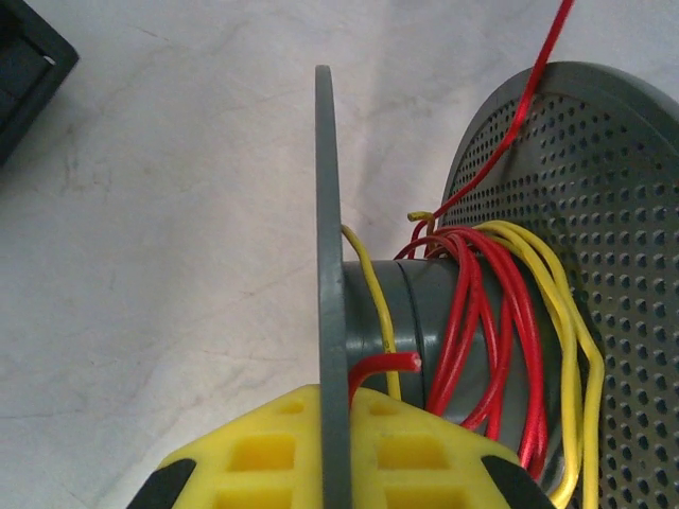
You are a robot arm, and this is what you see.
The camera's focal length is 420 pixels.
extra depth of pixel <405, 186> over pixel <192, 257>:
4.6 cm
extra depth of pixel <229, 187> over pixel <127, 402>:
3.9 cm
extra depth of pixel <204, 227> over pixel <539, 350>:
15.9 cm
